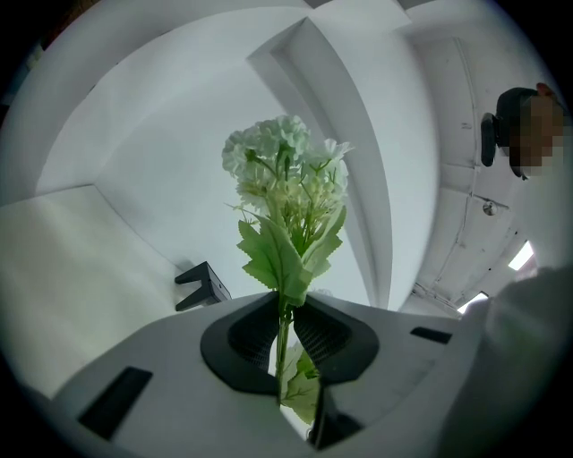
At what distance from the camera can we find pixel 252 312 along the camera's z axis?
7.2cm

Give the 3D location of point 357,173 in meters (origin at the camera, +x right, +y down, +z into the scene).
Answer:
(0.299, -0.222, 0.504)

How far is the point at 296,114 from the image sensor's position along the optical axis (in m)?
0.36

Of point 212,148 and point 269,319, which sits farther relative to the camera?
point 212,148

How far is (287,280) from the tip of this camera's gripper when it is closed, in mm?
22

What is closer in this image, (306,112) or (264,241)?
(264,241)

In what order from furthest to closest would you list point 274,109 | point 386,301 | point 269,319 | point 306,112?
point 386,301, point 306,112, point 274,109, point 269,319

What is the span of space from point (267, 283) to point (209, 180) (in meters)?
0.34

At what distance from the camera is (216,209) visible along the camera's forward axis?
1.157ft

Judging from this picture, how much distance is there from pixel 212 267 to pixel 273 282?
38.6 cm

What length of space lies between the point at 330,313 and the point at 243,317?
50mm

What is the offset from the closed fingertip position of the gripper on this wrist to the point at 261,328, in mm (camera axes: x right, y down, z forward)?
(-25, 16, -31)

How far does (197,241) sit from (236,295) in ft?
0.85

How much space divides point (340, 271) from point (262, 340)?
29.31 inches

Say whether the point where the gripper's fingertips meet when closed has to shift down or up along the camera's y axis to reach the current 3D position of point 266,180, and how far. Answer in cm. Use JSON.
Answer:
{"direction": "up", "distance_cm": 9.0}

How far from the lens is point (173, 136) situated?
0.789 feet

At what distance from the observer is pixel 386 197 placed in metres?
0.46

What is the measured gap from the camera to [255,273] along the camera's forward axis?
0.10 metres

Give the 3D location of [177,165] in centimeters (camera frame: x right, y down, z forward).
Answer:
(-27.5, -15.6, 27.1)

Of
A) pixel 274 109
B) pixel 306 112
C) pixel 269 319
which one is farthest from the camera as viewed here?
pixel 306 112

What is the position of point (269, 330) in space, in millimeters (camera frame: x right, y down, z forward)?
(-12, 80, 89)

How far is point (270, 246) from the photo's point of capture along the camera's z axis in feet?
0.32

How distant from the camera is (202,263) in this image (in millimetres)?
335

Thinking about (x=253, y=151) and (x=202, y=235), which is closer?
(x=253, y=151)

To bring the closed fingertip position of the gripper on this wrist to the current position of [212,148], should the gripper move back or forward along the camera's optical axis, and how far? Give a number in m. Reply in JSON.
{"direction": "forward", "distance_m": 0.187}

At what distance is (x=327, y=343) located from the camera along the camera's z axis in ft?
0.21

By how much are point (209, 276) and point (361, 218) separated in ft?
2.34
